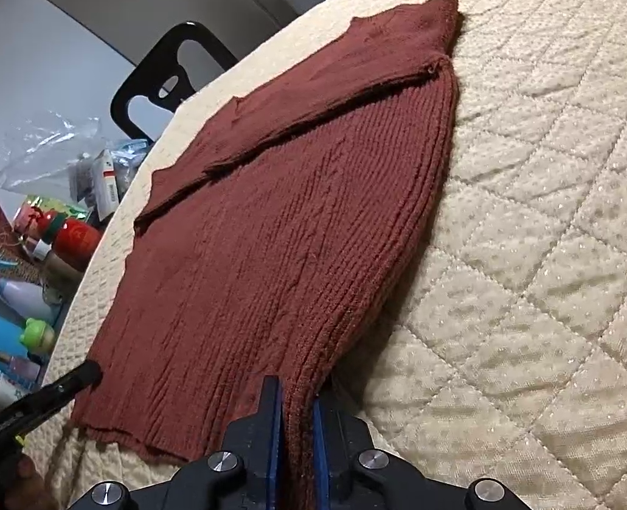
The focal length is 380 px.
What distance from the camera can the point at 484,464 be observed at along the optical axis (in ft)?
0.267

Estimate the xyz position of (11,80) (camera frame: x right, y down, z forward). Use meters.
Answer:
(-1.010, -0.642, 0.863)

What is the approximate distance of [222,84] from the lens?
64.0cm

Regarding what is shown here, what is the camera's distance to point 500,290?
109mm

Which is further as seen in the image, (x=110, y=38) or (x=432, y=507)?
(x=110, y=38)

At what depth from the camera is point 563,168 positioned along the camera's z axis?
11.4 centimetres

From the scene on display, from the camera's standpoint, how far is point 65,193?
69.9 centimetres

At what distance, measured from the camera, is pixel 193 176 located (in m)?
0.340

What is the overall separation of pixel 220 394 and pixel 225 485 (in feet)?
0.299

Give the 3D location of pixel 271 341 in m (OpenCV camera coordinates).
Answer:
(-0.018, 0.036, 0.153)

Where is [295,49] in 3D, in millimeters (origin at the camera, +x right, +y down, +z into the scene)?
(-20, -280, 454)

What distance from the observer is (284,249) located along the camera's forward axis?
0.602 feet

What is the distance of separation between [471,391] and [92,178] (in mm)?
811

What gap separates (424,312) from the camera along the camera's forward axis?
0.405 ft

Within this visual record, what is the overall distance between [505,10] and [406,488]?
0.931ft

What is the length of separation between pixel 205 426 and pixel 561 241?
159mm

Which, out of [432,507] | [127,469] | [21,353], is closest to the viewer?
[432,507]

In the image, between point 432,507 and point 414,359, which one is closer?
point 432,507

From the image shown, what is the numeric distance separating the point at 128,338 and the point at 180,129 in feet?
1.681

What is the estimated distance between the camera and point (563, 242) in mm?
101

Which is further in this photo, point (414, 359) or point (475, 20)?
point (475, 20)

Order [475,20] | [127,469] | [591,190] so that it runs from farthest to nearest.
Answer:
[475,20] > [127,469] > [591,190]

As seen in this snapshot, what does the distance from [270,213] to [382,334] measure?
11.1cm
